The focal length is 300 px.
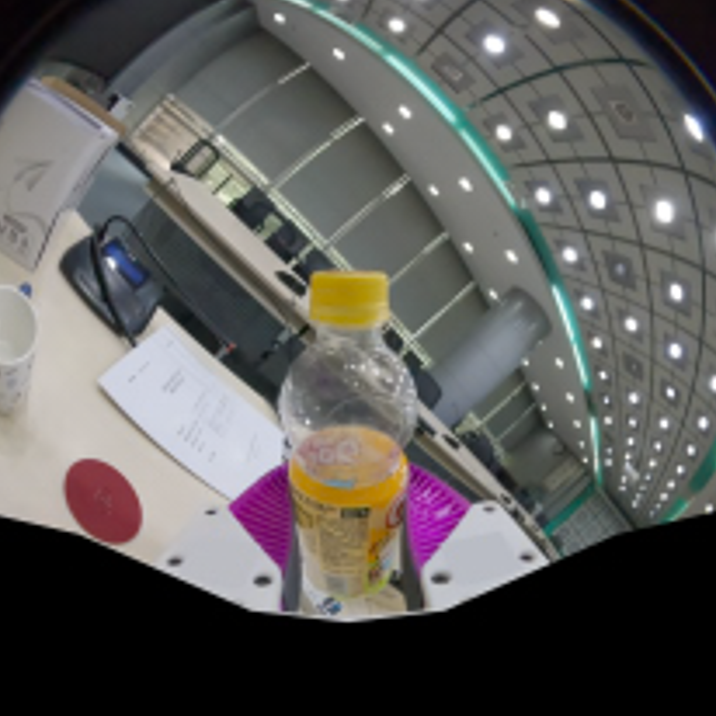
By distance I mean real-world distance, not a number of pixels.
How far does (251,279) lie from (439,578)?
5.110 feet

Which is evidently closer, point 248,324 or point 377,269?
point 248,324

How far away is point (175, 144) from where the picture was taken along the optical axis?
316.5 cm

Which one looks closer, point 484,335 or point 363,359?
point 363,359

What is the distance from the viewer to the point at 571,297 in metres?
3.154

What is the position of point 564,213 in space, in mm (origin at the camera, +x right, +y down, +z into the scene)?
(2009, -1354, 2148)

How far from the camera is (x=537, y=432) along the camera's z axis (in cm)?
809.3

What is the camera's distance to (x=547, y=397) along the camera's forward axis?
23.167 ft

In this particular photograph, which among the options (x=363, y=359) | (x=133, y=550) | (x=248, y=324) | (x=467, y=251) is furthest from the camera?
(x=467, y=251)

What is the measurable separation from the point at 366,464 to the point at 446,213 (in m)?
5.505

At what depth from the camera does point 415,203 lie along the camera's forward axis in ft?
16.386

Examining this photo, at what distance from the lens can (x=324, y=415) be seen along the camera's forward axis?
0.099m

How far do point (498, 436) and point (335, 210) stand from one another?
7.724 m

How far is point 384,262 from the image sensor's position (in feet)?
17.890

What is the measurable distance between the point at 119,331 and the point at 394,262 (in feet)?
18.259

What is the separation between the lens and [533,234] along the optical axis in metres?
3.017

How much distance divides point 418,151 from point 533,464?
8.613 m

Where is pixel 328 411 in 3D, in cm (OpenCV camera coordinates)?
(-1.0, 1.8, 9.9)

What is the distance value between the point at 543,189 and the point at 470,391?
305.9 centimetres

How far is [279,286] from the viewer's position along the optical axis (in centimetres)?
154.4

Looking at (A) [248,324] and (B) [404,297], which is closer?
(A) [248,324]

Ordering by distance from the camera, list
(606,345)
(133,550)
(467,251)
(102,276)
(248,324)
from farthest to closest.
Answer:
1. (467,251)
2. (606,345)
3. (248,324)
4. (102,276)
5. (133,550)

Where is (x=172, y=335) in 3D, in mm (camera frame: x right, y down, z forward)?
(-310, -35, 439)
